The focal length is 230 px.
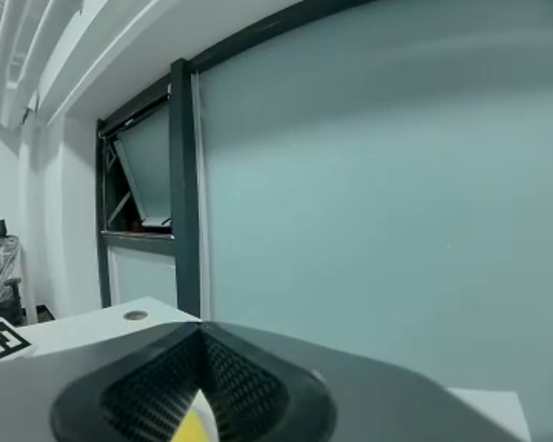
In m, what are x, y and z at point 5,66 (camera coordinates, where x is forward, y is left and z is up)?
(0.556, 1.428, 0.906)

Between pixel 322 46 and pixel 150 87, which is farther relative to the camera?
pixel 150 87

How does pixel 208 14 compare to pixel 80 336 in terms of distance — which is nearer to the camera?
pixel 80 336

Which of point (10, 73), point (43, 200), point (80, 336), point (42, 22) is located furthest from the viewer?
point (43, 200)

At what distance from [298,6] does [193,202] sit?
2.796 feet

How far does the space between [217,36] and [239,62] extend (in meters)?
0.14

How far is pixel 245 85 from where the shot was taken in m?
0.85

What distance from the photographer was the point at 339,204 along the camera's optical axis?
2.485 feet

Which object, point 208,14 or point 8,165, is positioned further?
point 8,165

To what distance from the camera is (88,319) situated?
424mm

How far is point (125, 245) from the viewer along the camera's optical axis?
115.3 centimetres

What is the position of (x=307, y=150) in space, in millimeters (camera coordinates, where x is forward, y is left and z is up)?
(785, -109, 233)

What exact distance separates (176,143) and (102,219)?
93.1 centimetres

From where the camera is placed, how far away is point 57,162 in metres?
1.08

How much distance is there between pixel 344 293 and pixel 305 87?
27.20 inches

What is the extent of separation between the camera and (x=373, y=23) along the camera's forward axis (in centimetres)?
64.5

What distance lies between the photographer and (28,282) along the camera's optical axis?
1.13 m

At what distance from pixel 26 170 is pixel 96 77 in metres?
1.21

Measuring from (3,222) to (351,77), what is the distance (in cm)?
225.4

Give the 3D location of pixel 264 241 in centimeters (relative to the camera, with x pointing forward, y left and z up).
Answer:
(87.2, 4.3, -7.4)

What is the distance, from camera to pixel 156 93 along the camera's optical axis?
0.98 metres

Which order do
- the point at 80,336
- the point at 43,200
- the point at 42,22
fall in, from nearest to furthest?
the point at 80,336 < the point at 42,22 < the point at 43,200

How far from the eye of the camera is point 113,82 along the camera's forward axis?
0.88 meters
